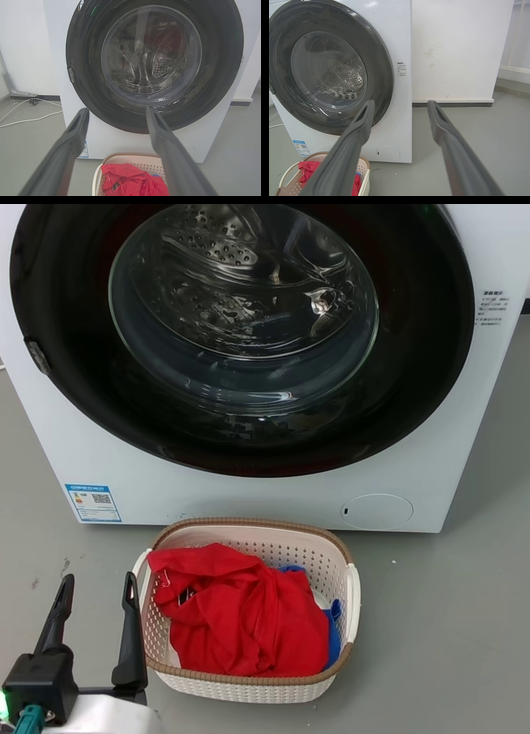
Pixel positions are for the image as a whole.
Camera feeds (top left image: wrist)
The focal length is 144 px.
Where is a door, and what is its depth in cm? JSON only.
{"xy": [225, 59], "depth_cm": 38.9}
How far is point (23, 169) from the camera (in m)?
0.647
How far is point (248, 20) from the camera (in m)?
0.371
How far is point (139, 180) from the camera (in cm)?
49.9
